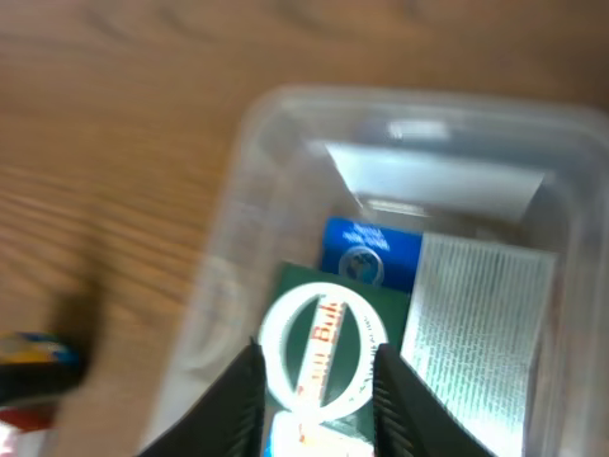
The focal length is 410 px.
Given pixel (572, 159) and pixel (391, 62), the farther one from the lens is pixel (391, 62).
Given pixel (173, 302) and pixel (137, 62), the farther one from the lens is pixel (137, 62).
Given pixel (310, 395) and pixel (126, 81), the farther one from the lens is pixel (126, 81).
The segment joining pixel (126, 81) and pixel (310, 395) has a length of 28.7 cm.
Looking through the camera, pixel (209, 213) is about 27.5 cm away.
